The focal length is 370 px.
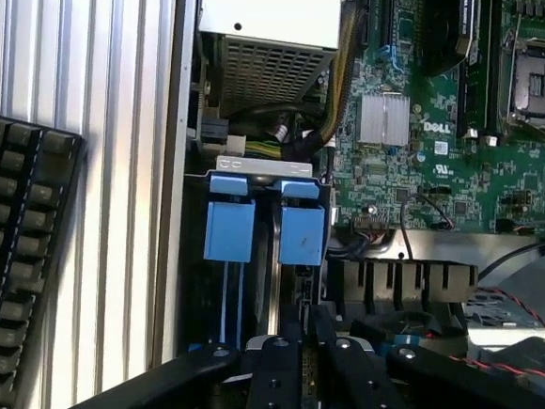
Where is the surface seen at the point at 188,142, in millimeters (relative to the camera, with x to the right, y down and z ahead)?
(-40, -29, 176)

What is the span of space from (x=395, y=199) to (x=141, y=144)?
0.743 feet

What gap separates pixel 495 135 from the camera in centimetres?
32.4

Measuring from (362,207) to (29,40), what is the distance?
31.2 cm

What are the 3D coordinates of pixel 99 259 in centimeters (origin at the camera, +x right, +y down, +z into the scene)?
(-14.7, 4.6, 31.3)

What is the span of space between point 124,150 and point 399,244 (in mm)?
258

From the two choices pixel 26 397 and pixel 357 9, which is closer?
pixel 357 9

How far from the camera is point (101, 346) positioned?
0.315 meters

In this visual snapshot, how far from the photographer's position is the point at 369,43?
323 mm

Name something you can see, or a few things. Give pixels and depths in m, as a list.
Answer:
- keyboard (13, 256): 0.271 m
- blue rail (225, 303): 0.192 m
- disk (300, 237): 0.173 m

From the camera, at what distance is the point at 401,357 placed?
0.099 m

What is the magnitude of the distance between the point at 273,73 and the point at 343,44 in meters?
0.065

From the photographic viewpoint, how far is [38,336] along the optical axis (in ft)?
0.971

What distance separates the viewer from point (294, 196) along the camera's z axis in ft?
0.558

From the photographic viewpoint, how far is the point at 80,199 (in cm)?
31.0

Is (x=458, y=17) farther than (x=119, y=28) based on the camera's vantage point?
No

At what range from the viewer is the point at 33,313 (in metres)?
0.283

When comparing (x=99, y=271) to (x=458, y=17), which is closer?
(x=458, y=17)
